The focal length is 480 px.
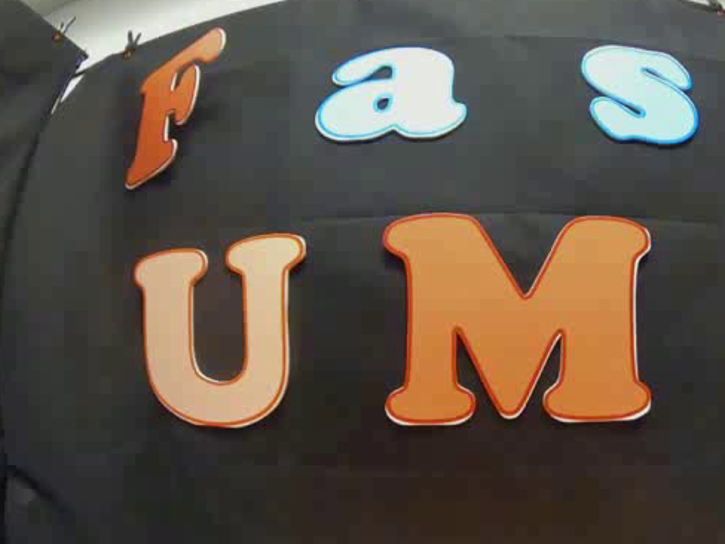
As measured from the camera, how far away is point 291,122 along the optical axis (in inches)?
31.41

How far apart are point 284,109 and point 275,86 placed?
2.79 inches

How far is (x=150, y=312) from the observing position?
76.8 centimetres

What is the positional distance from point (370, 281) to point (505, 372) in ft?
0.809

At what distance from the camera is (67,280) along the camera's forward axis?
2.564 feet

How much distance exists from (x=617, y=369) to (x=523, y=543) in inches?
13.39

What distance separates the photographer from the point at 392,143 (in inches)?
29.52

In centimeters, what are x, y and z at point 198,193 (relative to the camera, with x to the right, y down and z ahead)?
(-28.9, -16.6, 79.7)

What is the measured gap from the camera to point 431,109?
2.462ft

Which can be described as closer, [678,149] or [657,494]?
[657,494]

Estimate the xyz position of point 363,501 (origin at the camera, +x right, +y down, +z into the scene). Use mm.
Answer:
(-10, 388, 638)

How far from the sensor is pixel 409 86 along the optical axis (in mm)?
770

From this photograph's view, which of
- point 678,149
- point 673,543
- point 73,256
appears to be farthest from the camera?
point 73,256

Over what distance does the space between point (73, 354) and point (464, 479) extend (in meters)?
0.720

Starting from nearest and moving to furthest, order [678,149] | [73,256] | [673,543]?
1. [673,543]
2. [678,149]
3. [73,256]

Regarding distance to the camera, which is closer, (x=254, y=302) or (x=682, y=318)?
(x=682, y=318)

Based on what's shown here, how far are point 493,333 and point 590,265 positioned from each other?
0.604 ft

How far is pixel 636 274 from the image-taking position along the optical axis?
61.4 centimetres

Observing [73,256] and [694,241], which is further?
[73,256]

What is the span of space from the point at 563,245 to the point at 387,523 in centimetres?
54.8

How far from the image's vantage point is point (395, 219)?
2.345ft

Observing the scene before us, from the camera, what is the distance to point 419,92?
763 mm

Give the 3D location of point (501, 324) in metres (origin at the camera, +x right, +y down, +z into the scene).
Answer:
(0.194, 0.081, 0.642)
